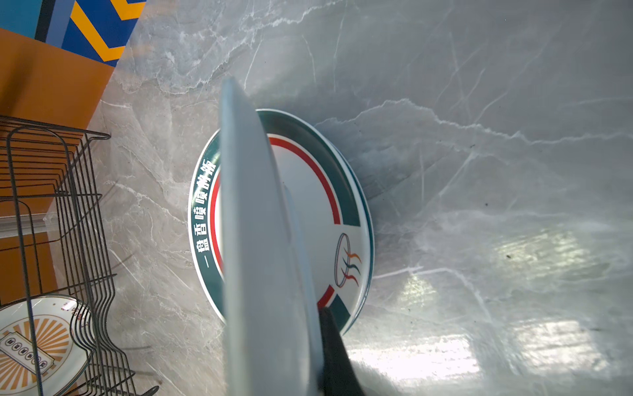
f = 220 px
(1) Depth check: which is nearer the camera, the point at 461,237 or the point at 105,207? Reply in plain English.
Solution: Should be the point at 461,237.
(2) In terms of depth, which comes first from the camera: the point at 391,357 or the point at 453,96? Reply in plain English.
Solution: It's the point at 453,96.
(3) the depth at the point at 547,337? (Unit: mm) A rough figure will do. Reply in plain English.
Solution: Maybe 117 millimetres.
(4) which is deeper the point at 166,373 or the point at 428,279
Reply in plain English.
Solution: Looks like the point at 166,373.
